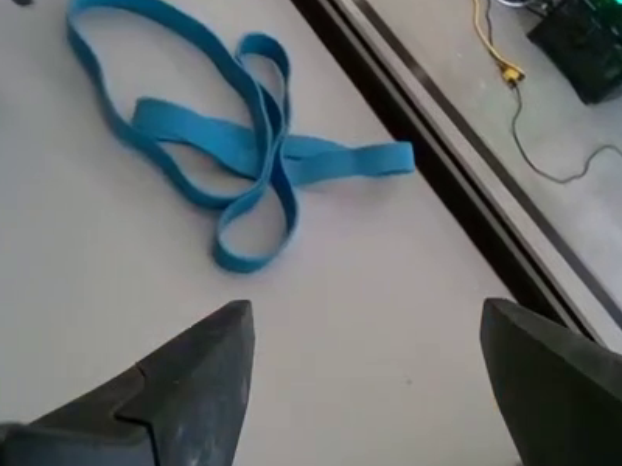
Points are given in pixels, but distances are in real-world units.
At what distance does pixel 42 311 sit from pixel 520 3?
2.881 metres

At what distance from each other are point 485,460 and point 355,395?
8.0cm

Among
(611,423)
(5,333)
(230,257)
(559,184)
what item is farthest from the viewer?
(559,184)

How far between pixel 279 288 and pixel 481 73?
2095 millimetres

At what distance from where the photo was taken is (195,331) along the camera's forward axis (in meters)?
0.089

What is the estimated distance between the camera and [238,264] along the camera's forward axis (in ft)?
0.804

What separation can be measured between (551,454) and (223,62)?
0.272m

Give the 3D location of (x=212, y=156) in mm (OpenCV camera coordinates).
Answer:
(-50, -39, 262)

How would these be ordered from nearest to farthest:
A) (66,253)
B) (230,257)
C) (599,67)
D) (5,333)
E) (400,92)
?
(5,333) → (66,253) → (230,257) → (400,92) → (599,67)

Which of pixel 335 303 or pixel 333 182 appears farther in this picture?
pixel 333 182

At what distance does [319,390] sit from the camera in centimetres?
23.9

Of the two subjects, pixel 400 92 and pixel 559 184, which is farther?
pixel 559 184

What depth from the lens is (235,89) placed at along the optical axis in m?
0.301

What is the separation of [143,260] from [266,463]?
105mm

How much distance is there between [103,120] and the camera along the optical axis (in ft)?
0.840

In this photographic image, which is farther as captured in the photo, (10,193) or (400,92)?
(400,92)

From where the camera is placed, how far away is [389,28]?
196.7cm

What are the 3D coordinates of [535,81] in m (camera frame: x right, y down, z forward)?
(1.010, -0.681, 2.252)

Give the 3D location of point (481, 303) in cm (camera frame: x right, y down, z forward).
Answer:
(10.4, 4.3, 30.6)

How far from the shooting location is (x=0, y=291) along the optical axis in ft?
0.665

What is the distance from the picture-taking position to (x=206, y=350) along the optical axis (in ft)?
0.266

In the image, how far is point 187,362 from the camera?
3.01 inches

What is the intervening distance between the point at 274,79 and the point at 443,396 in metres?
0.211
